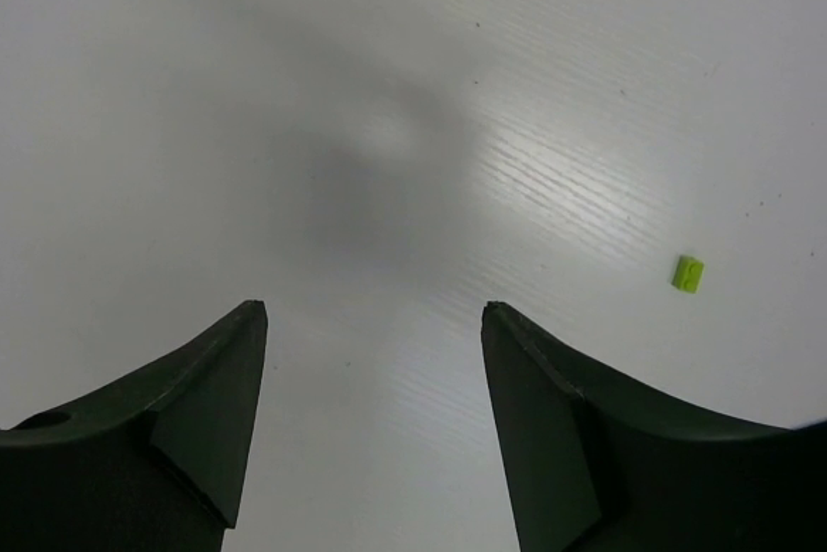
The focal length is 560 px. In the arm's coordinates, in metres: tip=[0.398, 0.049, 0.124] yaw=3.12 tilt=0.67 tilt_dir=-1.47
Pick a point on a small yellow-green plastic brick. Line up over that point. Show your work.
Small yellow-green plastic brick: pixel (690, 268)
Spot straight below the gripper: (401, 222)
Offset right in the image ~ 0.142 m
Offset up in the image ~ -0.021 m
Image right, in the arm's axes = (cos(yaw), sin(yaw)) = (cos(3.12), sin(3.12)) = (-1.000, 0.022)
Image up, in the arm's axes = (-sin(yaw), cos(yaw)) = (-0.022, -1.000)
Move = offset right * image right + offset up * image up = 0.142 * (-1.000, 0.022) + (-0.021) * (-0.022, -1.000) = (-0.142, 0.024) m
Target = tip + move = (0.398, 0.049) + (-0.142, 0.024) = (0.256, 0.073) m
Length of the move = sqrt((-0.142)**2 + 0.024**2) = 0.144 m
Already lined up (within 0.02 m)? 0.144 >= 0.02, so no
